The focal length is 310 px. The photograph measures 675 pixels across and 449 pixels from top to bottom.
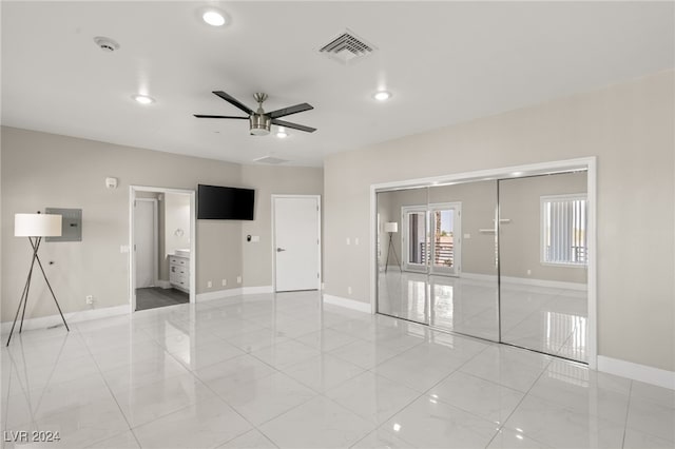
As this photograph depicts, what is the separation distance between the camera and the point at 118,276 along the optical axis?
5266mm

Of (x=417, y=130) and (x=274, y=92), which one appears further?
(x=417, y=130)

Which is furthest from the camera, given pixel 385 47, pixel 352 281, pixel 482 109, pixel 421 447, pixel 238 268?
pixel 238 268

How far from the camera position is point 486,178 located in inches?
159

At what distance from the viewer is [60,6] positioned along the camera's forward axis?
2018 mm

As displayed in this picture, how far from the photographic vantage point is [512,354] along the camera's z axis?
3.60m

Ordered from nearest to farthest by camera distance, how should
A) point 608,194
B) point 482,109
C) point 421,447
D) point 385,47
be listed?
point 421,447, point 385,47, point 608,194, point 482,109

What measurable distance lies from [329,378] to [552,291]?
297 centimetres

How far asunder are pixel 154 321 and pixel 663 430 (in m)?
5.85

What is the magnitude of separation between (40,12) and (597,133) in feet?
15.6

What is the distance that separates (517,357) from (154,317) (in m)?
5.28

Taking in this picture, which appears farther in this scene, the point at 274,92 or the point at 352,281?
the point at 352,281

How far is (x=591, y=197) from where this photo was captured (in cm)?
323

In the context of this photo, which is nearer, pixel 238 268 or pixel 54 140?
pixel 54 140

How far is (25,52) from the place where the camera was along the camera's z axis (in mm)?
2508

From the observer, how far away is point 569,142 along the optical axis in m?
3.39

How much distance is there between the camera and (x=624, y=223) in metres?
3.06

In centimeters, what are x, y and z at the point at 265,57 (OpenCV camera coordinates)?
(-60, -139, 262)

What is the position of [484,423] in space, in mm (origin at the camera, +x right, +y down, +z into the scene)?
(1088, 1471, 2324)

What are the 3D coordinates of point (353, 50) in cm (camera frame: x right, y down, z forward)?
(13, -137, 247)

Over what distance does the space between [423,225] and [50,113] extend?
515cm

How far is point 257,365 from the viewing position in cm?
333

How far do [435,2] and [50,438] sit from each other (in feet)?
12.7
